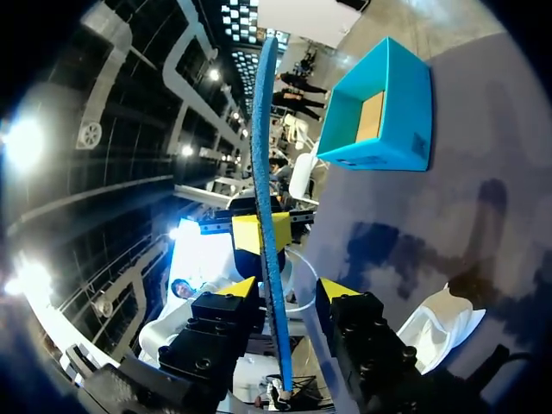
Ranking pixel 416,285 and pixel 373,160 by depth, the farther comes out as pixel 373,160.
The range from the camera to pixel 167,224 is 19.0 feet.
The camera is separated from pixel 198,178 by 21.1 feet.
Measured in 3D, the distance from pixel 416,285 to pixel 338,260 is 1.1 feet.
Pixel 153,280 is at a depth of 16.9 feet.
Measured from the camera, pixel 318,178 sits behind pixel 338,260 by 8.2 feet.
